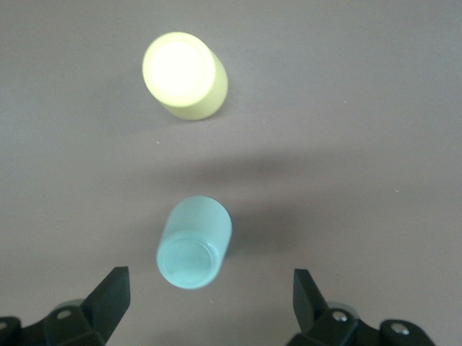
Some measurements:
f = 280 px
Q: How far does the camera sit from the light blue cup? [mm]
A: 239
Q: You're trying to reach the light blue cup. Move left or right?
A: left
